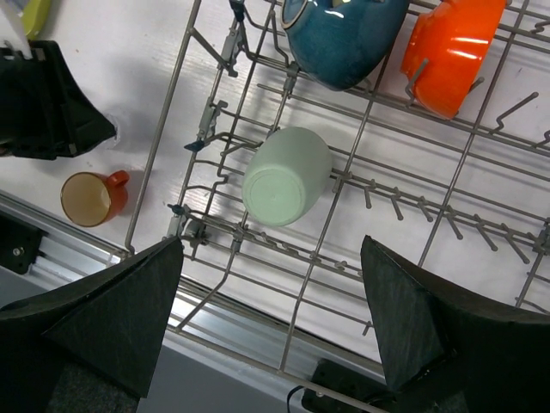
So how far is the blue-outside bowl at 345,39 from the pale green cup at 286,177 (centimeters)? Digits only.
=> 11.8
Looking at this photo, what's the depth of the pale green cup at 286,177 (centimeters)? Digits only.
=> 25.6
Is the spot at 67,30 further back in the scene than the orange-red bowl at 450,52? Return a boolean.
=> true
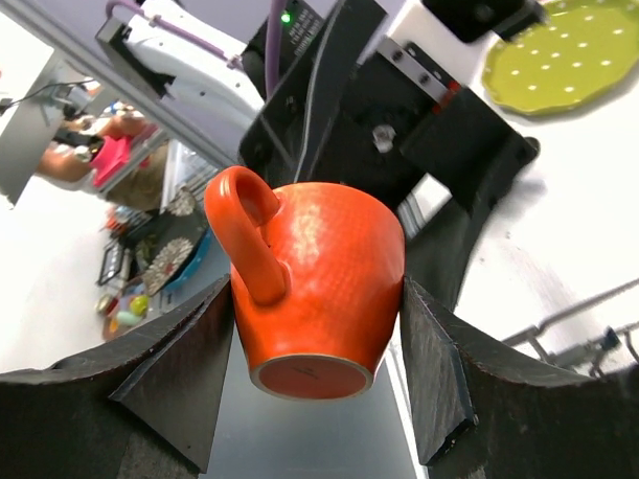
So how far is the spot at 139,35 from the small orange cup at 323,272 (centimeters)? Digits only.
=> 39.4
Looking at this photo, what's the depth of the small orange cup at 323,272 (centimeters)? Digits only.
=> 11.9
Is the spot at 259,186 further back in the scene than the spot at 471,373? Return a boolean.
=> true
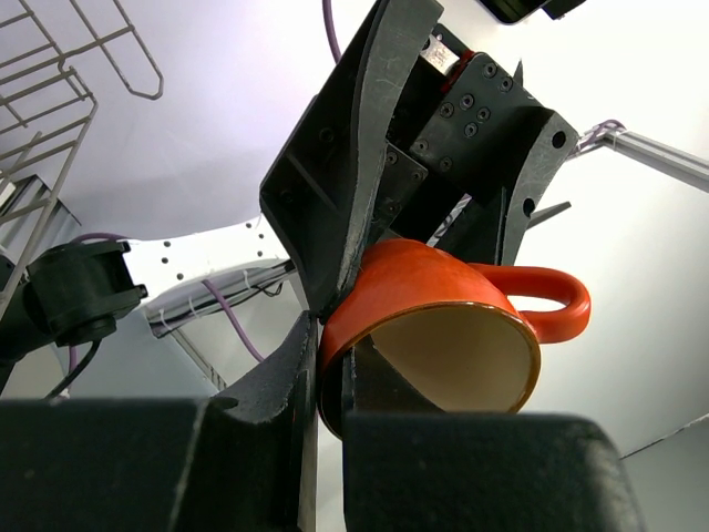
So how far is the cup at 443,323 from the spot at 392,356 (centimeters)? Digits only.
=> 1.9
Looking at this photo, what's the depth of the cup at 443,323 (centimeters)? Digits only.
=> 13.4
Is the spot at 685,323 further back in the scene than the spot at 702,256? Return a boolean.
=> true
